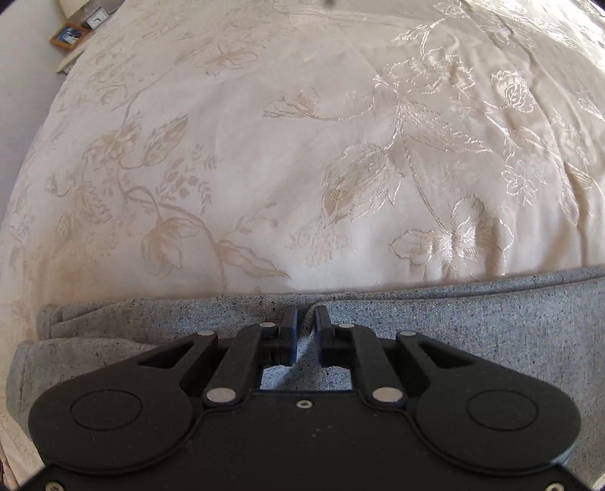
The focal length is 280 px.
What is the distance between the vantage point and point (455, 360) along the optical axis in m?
0.07

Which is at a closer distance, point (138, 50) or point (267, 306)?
point (267, 306)

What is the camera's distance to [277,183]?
0.19 metres

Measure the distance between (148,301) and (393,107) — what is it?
8.86 inches

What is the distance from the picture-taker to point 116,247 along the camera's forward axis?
20.3 centimetres

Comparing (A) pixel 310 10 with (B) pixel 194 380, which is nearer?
(B) pixel 194 380

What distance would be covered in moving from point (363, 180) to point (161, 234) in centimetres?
15.3

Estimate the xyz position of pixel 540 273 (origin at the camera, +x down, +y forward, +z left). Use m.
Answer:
(0.018, 0.135, -0.155)

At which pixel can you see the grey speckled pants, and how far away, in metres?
[434,313], 0.140 metres

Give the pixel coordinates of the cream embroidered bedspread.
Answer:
(264, 170)

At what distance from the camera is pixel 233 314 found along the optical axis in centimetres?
15.5

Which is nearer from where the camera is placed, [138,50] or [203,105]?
[203,105]

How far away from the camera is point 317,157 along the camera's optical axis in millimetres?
186

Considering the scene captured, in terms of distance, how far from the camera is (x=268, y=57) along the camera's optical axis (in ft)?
0.77

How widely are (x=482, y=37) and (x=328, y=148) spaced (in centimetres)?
24.6

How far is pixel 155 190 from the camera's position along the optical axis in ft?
0.69

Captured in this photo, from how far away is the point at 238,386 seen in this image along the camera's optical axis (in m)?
0.06

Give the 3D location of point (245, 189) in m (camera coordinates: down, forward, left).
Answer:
(-0.040, 0.190, 0.042)

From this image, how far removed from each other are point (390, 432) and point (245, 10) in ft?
1.53
